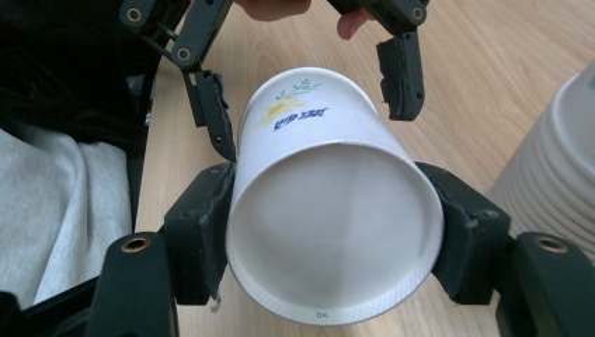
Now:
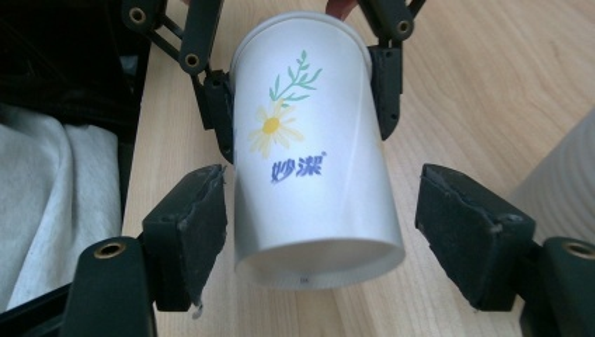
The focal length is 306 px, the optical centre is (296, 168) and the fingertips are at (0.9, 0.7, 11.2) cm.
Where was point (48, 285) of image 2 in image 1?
[69, 285]
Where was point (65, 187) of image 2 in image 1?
[81, 198]
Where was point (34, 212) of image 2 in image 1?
[52, 221]
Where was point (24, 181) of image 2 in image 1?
[42, 193]
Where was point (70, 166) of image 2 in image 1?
[85, 179]
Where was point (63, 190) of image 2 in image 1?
[80, 200]
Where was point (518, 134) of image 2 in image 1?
[493, 142]
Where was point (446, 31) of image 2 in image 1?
[429, 52]
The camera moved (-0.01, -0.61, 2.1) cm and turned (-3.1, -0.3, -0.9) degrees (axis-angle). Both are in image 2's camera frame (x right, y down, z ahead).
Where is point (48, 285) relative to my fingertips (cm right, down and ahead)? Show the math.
Same point in image 1: (69, 285)
Lens distortion: small
With the camera's turn undone = (69, 285) rotated by (3.1, 0.3, 0.9) degrees = (74, 263)
Disparity in x = 74 − 48 = 26 px
Pixels from centre = 74 − 296 = -222 px
Depth = (focal length × move right − pixels from centre × move ahead) / disparity = (306 × (-0.01) − (-222) × 2.1) / 26 = (-3.06 − (-466.2)) / 26 = 463.14 / 26 = 17.8 cm
Right of the camera ≈ -14.6 cm
Down from the camera ≈ 6.9 cm
From the fingertips = (right, down, depth) − fingertips = (-14.6, 6.9, 17.8) − (0.9, 0.7, 11.2) = (-15.5, 6.2, 6.6) cm
Between the fingers? no
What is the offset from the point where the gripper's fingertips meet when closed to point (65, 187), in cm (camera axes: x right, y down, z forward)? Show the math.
Same point in image 1: (81, 198)
Lens distortion: small
With the camera's turn undone = (81, 198) rotated by (3.1, 0.3, 0.9) degrees = (84, 178)
Disparity in x = 84 − 65 = 19 px
Pixels from centre = 84 − 296 = -212 px
Depth = (focal length × move right − pixels from centre × move ahead) / disparity = (306 × (-0.01) − (-212) × 2.1) / 19 = (-3.06 − (-445.2)) / 19 = 442.14 / 19 = 23.3 cm
Right of the camera ≈ -17.8 cm
Down from the camera ≈ 1.5 cm
From the fingertips = (right, down, depth) − fingertips = (-17.8, 1.5, 23.3) − (0.9, 0.7, 11.2) = (-18.7, 0.8, 12.1) cm
Between the fingers? no
